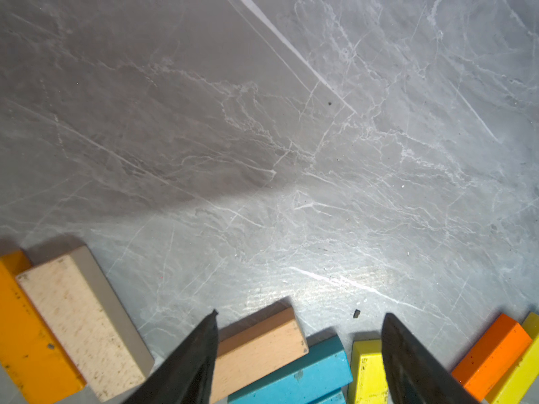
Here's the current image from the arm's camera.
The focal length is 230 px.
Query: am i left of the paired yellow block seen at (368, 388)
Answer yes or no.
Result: yes
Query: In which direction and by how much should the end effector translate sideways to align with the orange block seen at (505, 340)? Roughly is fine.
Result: right: 18cm
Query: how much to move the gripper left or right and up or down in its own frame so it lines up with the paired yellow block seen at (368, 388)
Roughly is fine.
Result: right: 5cm / down: 12cm
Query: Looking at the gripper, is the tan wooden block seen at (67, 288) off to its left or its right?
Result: left
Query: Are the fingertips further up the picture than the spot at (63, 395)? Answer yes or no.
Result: yes
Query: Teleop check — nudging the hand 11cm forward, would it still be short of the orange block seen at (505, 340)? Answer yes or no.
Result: no
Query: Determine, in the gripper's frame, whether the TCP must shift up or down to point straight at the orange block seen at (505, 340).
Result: down
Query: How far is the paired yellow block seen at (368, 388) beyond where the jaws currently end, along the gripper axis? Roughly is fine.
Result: 3cm
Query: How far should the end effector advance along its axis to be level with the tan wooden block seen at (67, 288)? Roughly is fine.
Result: 3cm
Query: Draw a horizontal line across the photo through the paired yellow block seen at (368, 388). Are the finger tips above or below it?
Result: above
